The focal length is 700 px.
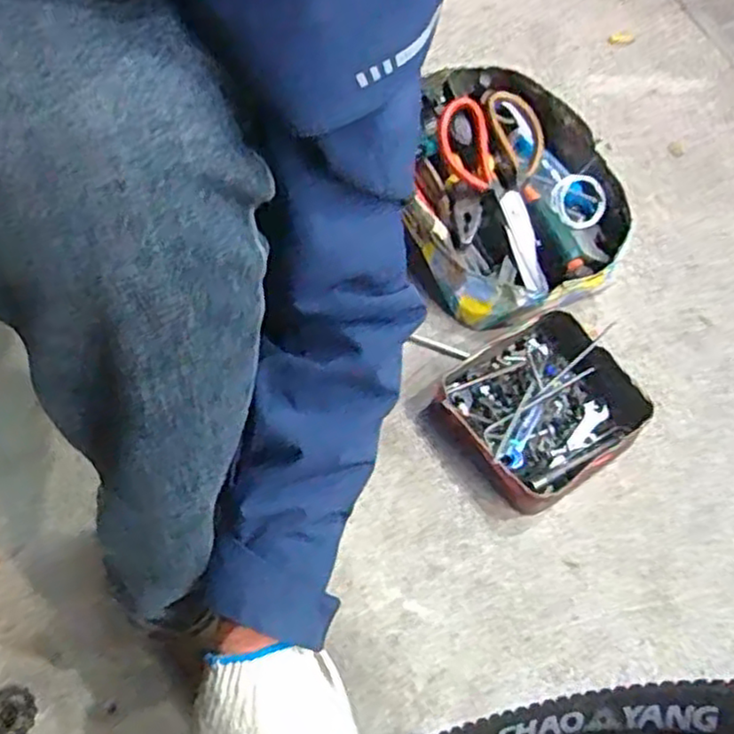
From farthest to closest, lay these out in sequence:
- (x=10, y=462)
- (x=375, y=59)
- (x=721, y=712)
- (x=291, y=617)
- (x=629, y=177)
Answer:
(x=629, y=177) > (x=10, y=462) > (x=291, y=617) > (x=721, y=712) > (x=375, y=59)

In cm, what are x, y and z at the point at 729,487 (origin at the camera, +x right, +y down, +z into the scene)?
(34.5, 11.8, 68.7)

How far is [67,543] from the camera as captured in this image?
63.7 cm

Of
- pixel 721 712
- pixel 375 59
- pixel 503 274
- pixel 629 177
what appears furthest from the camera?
pixel 629 177

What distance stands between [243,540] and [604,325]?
1.709ft

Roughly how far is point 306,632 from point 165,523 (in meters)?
0.110

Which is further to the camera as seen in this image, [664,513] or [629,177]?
[629,177]

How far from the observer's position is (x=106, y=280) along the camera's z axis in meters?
0.236

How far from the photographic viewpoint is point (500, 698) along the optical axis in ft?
1.929

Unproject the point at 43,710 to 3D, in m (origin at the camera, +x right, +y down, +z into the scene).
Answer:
(-0.282, 0.299, 0.565)

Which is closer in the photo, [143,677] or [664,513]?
[143,677]

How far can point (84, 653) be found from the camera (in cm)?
59.2

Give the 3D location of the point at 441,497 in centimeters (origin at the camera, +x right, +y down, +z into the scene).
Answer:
(7.1, 12.8, 67.4)

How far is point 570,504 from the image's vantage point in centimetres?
66.9

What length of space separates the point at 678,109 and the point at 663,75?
7.1 centimetres

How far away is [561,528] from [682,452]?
14.8cm

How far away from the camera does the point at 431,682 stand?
59.7 centimetres

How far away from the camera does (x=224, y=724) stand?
0.373m

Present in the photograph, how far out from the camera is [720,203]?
2.833 feet

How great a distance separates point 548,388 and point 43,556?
1.701 feet

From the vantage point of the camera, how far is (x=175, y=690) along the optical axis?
1.897 ft

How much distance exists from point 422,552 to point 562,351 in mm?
255

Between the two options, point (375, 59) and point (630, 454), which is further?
point (630, 454)
